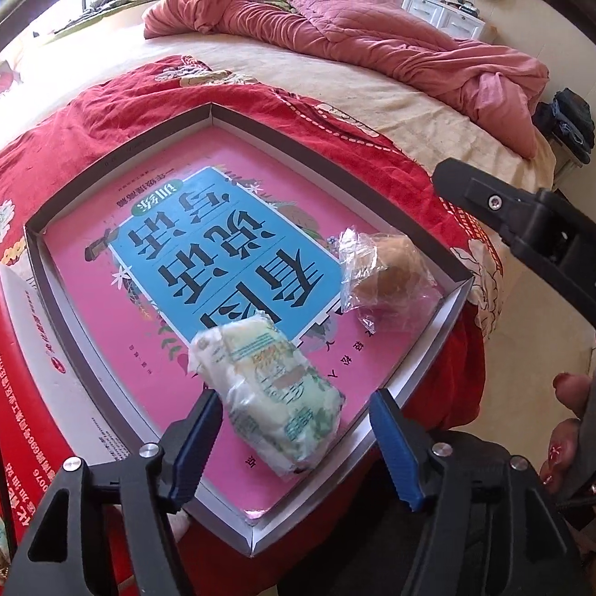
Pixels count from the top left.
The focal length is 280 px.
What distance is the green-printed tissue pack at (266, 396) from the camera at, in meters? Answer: Its depth is about 0.122 m.
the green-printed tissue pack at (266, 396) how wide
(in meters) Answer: I'd put it at 0.048 m.
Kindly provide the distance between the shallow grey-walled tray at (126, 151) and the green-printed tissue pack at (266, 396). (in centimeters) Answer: It comes to 25.5 cm.
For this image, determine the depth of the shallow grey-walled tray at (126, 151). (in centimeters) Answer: Its depth is about 19.5 cm.
